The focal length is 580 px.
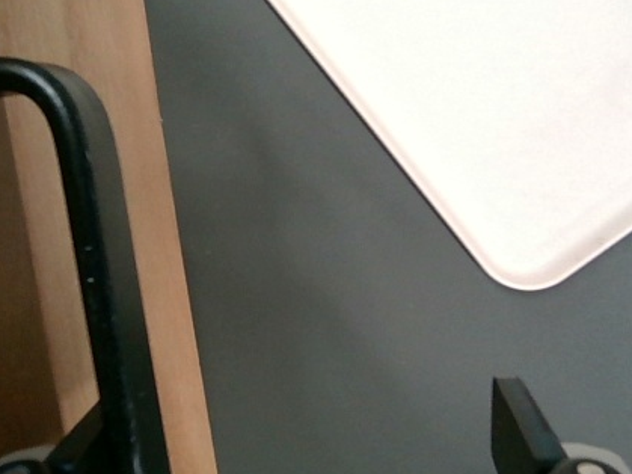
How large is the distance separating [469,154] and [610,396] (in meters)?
0.187

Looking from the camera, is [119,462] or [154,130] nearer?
[119,462]

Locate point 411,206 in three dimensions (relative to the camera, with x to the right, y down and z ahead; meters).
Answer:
(0.063, -0.021, 0.382)

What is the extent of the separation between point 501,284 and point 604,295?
6.6 centimetres

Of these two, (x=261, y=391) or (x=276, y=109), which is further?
(x=261, y=391)

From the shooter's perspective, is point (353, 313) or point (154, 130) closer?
point (154, 130)

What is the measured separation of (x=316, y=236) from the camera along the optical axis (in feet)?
1.309

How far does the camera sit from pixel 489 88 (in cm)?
35.6

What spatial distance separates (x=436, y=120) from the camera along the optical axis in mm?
366

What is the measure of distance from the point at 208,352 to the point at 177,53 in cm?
21.2

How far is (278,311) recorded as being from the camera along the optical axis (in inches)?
16.39

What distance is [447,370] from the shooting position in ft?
1.318

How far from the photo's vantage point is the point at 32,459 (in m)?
0.110

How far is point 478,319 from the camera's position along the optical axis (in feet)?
1.279

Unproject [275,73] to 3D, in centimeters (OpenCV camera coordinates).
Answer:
(-2.7, -10.9, 38.0)

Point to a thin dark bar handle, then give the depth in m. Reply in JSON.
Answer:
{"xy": [88, 218], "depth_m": 0.118}

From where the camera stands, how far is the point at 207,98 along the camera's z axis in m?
0.393

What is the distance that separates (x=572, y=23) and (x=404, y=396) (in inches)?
10.62
